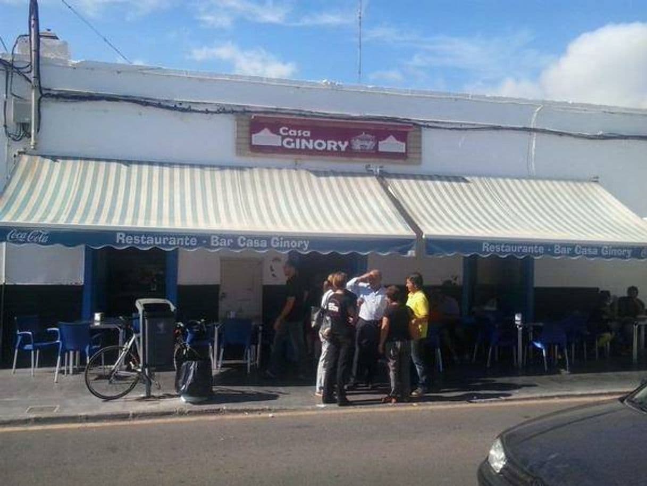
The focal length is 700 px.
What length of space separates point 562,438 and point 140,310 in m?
6.38

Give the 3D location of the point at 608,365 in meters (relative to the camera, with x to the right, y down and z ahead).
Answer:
(4.95, 2.13, 12.12)

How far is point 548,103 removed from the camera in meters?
14.0

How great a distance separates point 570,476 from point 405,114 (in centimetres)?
1044

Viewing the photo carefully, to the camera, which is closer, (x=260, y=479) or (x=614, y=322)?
(x=260, y=479)

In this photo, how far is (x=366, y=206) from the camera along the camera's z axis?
1166cm

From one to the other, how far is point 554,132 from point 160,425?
32.3ft

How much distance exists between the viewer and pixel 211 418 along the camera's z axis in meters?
8.13

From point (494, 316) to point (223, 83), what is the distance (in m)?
6.41

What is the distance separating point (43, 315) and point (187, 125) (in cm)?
403

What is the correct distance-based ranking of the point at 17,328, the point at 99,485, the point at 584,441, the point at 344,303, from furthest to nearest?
the point at 17,328
the point at 344,303
the point at 99,485
the point at 584,441

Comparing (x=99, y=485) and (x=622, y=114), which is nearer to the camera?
(x=99, y=485)

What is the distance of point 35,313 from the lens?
1156 cm

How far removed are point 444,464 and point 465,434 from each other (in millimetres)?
1264

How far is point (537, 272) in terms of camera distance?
1419 cm

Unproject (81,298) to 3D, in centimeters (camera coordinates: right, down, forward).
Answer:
(-407, 93, 1174)

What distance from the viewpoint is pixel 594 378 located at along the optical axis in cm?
1096

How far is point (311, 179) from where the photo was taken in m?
12.4

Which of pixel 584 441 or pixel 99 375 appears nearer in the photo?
pixel 584 441

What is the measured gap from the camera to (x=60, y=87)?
11.7m

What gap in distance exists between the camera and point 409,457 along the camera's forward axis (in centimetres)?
637

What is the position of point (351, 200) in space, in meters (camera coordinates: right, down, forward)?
(0.48, -0.71, 11.84)

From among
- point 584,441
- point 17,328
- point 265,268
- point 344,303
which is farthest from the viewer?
point 265,268
